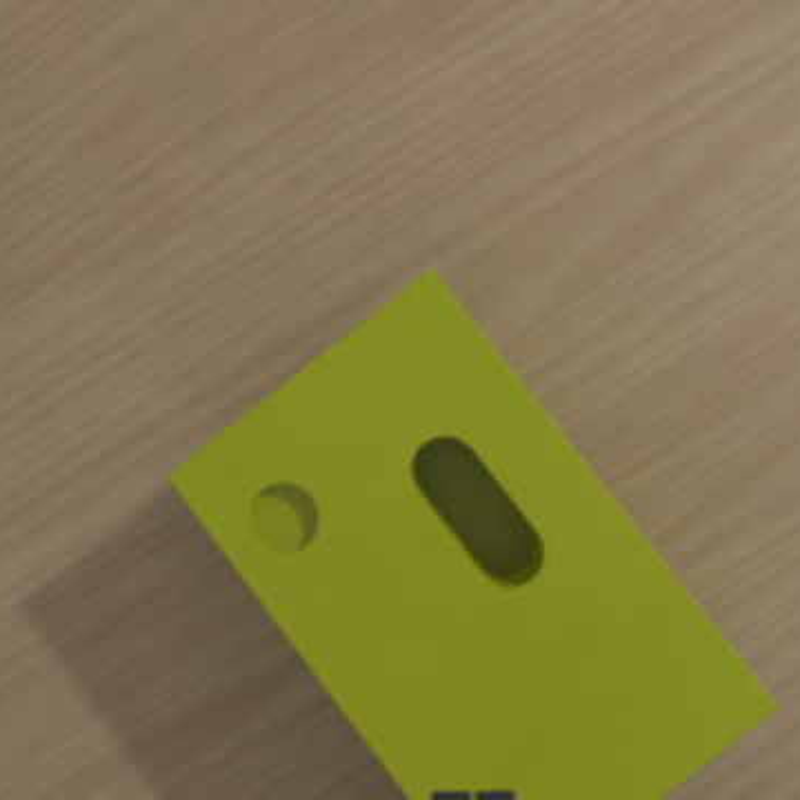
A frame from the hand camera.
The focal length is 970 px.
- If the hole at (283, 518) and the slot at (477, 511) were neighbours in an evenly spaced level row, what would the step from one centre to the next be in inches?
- 2 inches
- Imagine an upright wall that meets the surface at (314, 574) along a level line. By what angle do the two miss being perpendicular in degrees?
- 0°
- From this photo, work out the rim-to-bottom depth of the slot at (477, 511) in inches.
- 1 inch
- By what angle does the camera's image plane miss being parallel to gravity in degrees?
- 86°
